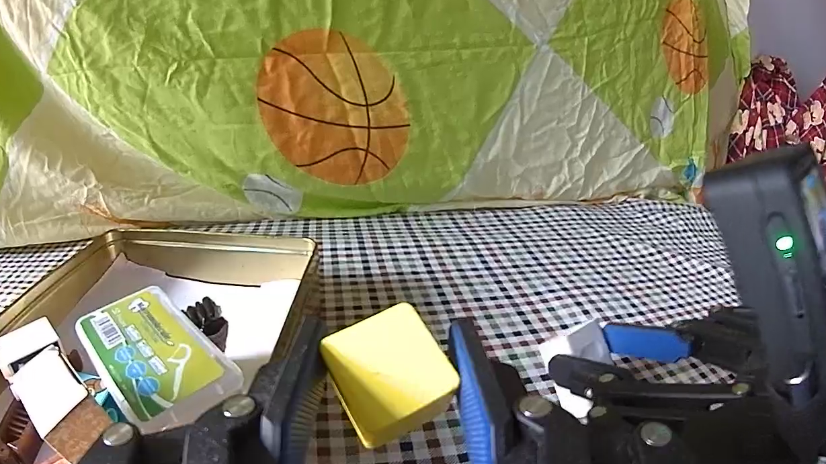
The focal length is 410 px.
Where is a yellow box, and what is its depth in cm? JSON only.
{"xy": [389, 375], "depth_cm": 9.8}
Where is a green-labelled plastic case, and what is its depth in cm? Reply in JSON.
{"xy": [156, 356], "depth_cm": 14.6}
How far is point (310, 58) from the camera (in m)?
0.36
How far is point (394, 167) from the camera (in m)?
0.43
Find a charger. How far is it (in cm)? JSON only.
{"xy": [574, 344], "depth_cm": 19.3}
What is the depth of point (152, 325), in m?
0.16
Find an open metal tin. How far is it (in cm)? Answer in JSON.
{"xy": [223, 237], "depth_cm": 29.9}
